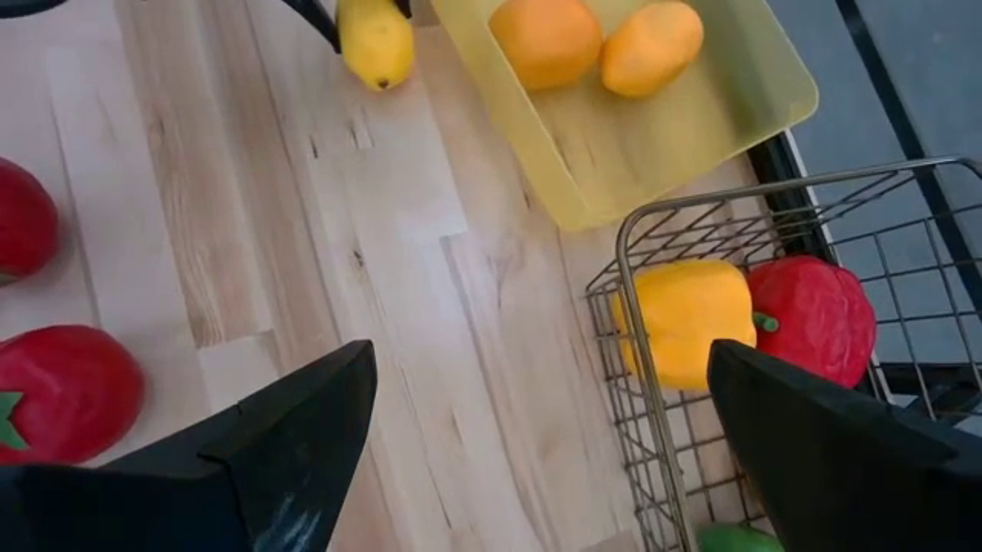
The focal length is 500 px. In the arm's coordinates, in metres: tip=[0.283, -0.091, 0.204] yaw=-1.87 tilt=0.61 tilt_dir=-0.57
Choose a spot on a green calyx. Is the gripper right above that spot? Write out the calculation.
Green calyx: pixel (11, 439)
Spot straight below the gripper: (453, 385)
Error right in the picture ~ -0.194 m
Error up in the picture ~ -0.024 m
Picture right, in the arm's axes = (cos(yaw), sin(yaw)) = (cos(-1.87), sin(-1.87)) = (-0.295, -0.956)
Picture up, in the arm's axes = (-sin(yaw), cos(yaw)) = (0.956, -0.295)
Move = error right * picture right + error up * picture up = -0.194 * (-0.295, -0.956) + (-0.024) * (0.956, -0.295) = (0.034, 0.193) m
Goal = tip + move = (0.283, -0.091) + (0.034, 0.193) = (0.317, 0.102) m
Distance to move = sqrt(0.034**2 + 0.193**2) = 0.196 m
Lined up (within 0.02 m)? 0.196 >= 0.02, so no
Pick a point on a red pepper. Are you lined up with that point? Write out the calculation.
Red pepper: pixel (813, 308)
Spot straight below the gripper: (453, 385)
Error right in the picture ~ 0.203 m
Error up in the picture ~ 0.044 m
Picture right, in the arm's axes = (cos(yaw), sin(yaw)) = (cos(-1.87), sin(-1.87)) = (-0.295, -0.956)
Picture up, in the arm's axes = (-sin(yaw), cos(yaw)) = (0.956, -0.295)
Move = error right * picture right + error up * picture up = 0.203 * (-0.295, -0.956) + 0.044 * (0.956, -0.295) = (-0.018, -0.207) m
Goal = tip + move = (0.283, -0.091) + (-0.018, -0.207) = (0.265, -0.298) m
Distance to move = sqrt((-0.018)**2 + (-0.207)**2) = 0.208 m
Lined up (within 0.02 m)? 0.208 >= 0.02, so no
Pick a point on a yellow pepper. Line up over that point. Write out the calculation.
Yellow pepper: pixel (694, 292)
Spot straight below the gripper: (453, 385)
Error right in the picture ~ 0.125 m
Error up in the picture ~ 0.050 m
Picture right, in the arm's axes = (cos(yaw), sin(yaw)) = (cos(-1.87), sin(-1.87)) = (-0.295, -0.956)
Picture up, in the arm's axes = (-sin(yaw), cos(yaw)) = (0.956, -0.295)
Move = error right * picture right + error up * picture up = 0.125 * (-0.295, -0.956) + 0.050 * (0.956, -0.295) = (0.011, -0.134) m
Goal = tip + move = (0.283, -0.091) + (0.011, -0.134) = (0.294, -0.225) m
Distance to move = sqrt(0.011**2 + (-0.134)**2) = 0.134 m
Already lined up (within 0.02 m)? 0.134 >= 0.02, so no
